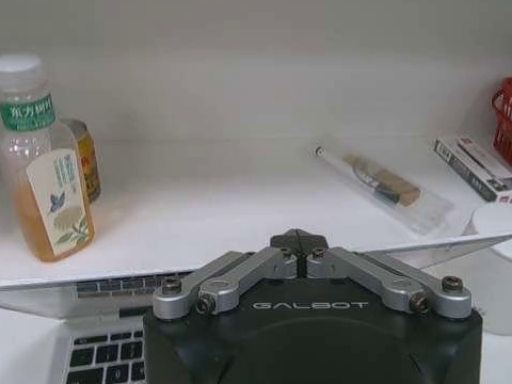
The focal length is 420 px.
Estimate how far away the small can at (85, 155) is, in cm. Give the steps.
Real size ≈ 9.4 cm
Edge pixels: (74, 120), (99, 195)
Apparent size = √((99 − 74)² + (195 − 120)²) = 79 px
Distance from the camera = focal length × real size ÷ apparent size = 420 × 9.4 ÷ 79 = 50.0 cm
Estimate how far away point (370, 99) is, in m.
0.653
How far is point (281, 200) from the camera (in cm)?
53.2
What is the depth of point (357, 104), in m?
0.654
